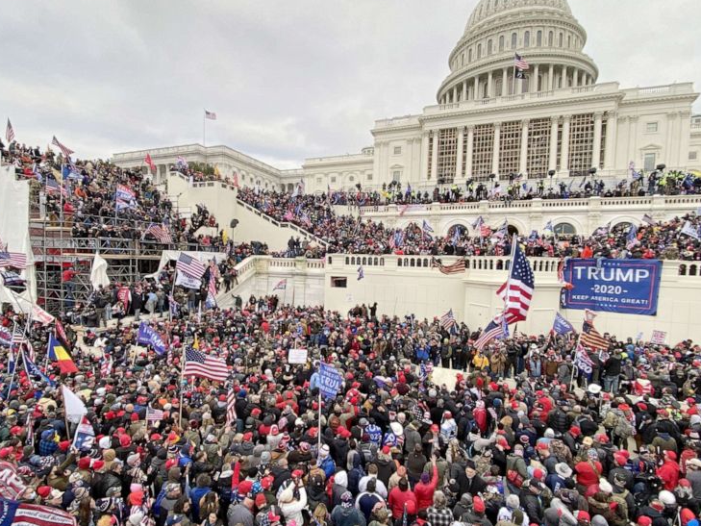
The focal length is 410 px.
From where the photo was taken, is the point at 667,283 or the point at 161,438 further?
the point at 667,283

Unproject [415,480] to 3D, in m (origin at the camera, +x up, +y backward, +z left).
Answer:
(-3.55, -6.60, -1.04)

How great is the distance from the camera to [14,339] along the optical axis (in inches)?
413

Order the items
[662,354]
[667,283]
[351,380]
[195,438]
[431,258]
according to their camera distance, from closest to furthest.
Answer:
[195,438] < [351,380] < [662,354] < [667,283] < [431,258]

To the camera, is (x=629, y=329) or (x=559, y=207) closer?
(x=629, y=329)

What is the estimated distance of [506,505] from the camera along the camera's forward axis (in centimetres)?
579

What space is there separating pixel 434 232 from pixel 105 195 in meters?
24.7

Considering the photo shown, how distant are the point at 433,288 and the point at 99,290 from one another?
16.2 meters

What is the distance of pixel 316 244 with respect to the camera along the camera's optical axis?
29362 mm

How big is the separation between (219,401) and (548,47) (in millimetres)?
68101

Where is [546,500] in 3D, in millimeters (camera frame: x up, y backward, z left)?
(-3459, -5995, -2822)

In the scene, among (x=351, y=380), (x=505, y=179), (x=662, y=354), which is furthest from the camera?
(x=505, y=179)

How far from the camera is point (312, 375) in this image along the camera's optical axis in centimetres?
1071

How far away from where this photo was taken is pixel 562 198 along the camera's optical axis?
3208 centimetres

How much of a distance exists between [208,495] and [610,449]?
23.2ft

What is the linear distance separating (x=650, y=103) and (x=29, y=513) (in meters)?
59.8

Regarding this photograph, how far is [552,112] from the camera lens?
4717cm

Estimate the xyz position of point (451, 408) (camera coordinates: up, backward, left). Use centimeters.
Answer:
(-328, -922, -223)

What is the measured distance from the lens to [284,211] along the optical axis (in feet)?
120

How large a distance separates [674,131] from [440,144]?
79.5 feet

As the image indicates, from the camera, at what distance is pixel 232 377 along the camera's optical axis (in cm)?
1098

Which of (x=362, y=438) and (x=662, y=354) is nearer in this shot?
(x=362, y=438)

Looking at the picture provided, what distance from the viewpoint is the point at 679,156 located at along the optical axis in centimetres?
4733
